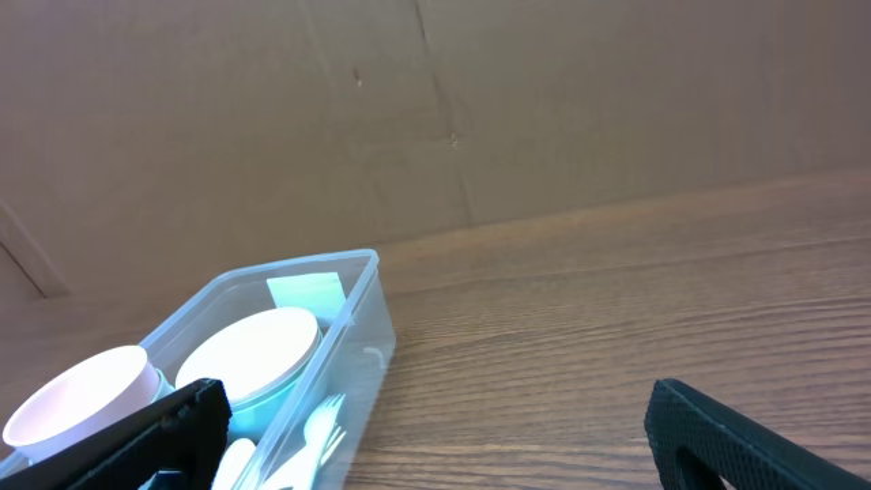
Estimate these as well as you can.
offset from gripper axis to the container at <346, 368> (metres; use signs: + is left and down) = [0.06, 0.15]
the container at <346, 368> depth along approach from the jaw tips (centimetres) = 19
